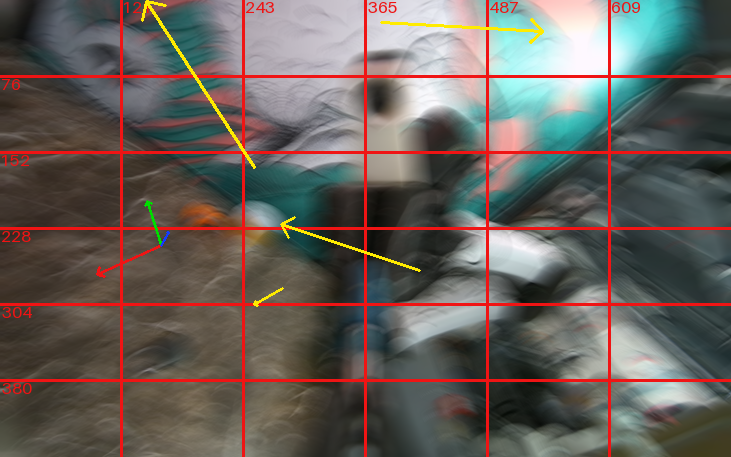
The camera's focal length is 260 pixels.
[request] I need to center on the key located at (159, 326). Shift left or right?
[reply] left
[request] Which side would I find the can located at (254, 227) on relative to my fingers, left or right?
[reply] left
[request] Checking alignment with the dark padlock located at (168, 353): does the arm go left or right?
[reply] left
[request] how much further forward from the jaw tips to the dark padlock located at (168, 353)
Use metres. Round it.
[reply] 0.14 m
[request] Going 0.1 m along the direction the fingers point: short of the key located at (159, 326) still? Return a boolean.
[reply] true
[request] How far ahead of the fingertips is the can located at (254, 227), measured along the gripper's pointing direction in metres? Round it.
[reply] 0.37 m
